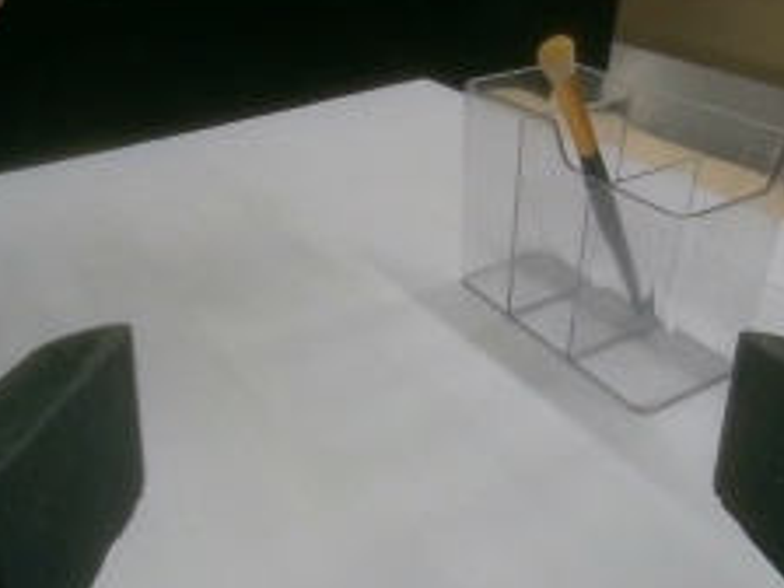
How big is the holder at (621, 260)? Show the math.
Actual span: about 13.0 cm
Edges: (467, 193), (762, 284)
Span in the image = sqrt((762 - 467)^2 + (284 - 193)^2) = 309 px
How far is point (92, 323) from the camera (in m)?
0.369
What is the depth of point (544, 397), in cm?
31.0
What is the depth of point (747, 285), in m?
0.289
